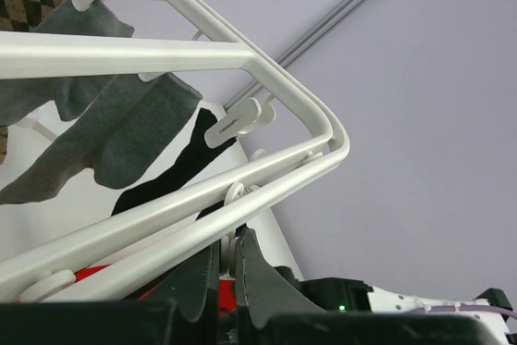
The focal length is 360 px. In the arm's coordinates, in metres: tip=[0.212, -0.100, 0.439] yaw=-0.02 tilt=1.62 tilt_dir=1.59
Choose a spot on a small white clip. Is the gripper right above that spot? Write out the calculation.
Small white clip: at (230, 238)
Going straight down, the gripper lands at: (228, 237)
Gap right in the image ≈ -0.010 m
Gap up in the image ≈ -0.012 m
Image right, in the arm's axes = (cos(yaw), sin(yaw)) = (cos(-0.02), sin(-0.02)) = (1.000, -0.020)
Image up, in the arm's axes = (-sin(yaw), cos(yaw)) = (0.020, 1.000)
Move = gap right × image right + gap up × image up = -0.010 × (1.000, -0.020) + (-0.012) × (0.020, 1.000) = (-0.010, -0.012) m
Goal = tip + move = (0.212, -0.100) + (-0.010, -0.012) = (0.202, -0.112) m
Distance to move = √((-0.010)² + (-0.012)²) = 0.016 m
Lined up (within 0.02 m)? 0.016 < 0.02, so yes
